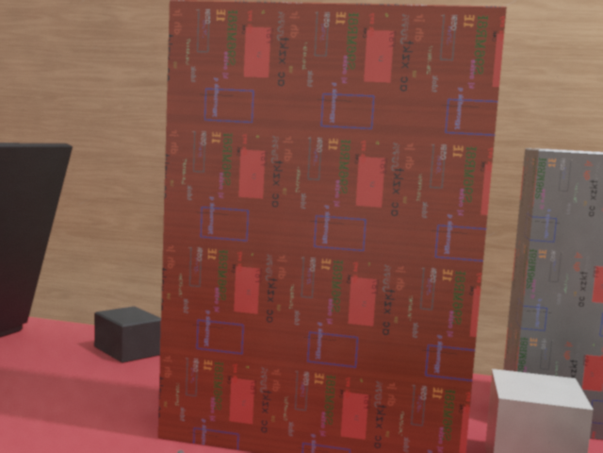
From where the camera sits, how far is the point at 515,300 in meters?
0.522

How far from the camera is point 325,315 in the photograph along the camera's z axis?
1.394ft

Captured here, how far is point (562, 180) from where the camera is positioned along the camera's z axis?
47.5cm

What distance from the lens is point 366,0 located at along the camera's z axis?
2.724 feet

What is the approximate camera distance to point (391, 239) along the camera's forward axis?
1.349ft

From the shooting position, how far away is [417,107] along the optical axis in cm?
39.9

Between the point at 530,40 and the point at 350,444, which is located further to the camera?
the point at 530,40

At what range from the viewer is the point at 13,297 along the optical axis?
642 millimetres

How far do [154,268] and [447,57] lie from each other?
635 millimetres

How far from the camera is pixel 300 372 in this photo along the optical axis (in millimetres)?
433

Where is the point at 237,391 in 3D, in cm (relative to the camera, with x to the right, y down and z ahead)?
(-4.1, 10.6, 44.2)

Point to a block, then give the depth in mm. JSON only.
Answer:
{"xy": [127, 333], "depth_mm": 597}

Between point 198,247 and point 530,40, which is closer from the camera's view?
point 198,247

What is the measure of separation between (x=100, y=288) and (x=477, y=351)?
518 millimetres

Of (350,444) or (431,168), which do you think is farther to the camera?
(350,444)

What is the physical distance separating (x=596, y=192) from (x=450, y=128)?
14.4cm

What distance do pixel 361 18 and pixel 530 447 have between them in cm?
27.8

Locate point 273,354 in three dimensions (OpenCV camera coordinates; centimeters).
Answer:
(-1.8, 8.1, 43.5)
